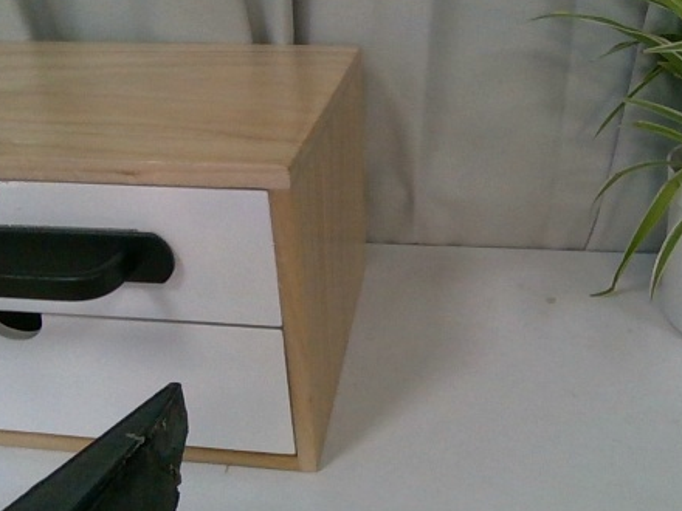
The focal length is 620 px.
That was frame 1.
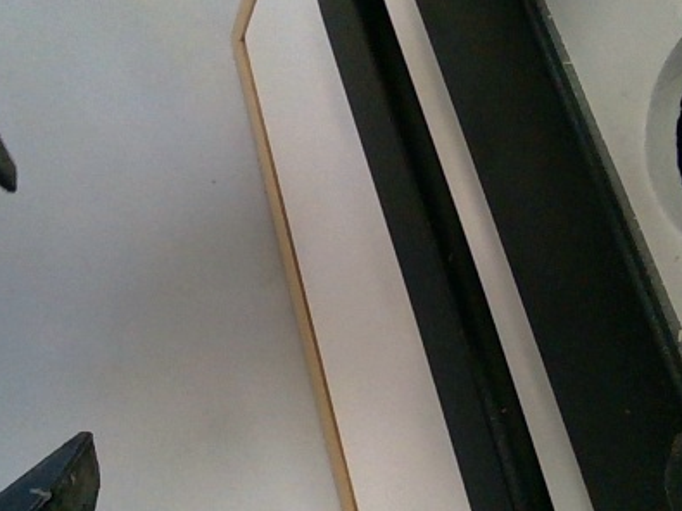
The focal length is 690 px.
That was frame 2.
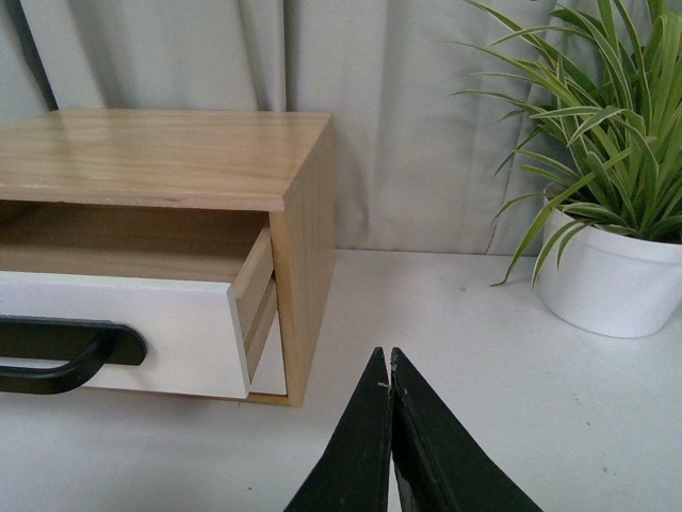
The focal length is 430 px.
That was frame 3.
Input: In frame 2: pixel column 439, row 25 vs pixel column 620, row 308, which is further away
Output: Pixel column 439, row 25.
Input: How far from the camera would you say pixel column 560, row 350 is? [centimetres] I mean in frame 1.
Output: 49.2 cm.
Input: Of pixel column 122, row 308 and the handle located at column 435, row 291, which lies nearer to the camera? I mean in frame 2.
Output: The handle located at column 435, row 291.
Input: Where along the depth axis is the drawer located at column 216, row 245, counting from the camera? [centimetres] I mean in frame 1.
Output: 30.9 cm.
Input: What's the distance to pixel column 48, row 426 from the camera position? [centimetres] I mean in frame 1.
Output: 40.9 cm.
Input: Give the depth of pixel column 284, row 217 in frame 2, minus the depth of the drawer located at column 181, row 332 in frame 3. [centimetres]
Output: 5.6 cm.
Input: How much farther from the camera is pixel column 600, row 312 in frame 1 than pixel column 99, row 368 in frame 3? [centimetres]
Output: 30.4 cm.
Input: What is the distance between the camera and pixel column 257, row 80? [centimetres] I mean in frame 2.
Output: 29.8 cm.
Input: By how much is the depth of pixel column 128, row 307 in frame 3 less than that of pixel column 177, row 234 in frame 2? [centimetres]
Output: 5.4 cm.
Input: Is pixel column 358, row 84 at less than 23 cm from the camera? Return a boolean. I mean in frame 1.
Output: False
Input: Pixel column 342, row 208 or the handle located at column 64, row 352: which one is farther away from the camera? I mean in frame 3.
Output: Pixel column 342, row 208.
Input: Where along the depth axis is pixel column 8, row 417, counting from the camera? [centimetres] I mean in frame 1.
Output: 40.9 cm.
